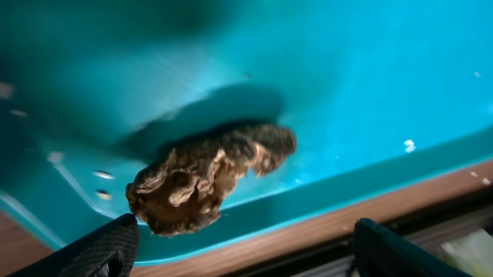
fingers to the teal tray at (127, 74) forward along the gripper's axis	12 mm
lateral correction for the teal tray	left
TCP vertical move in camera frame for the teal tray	up
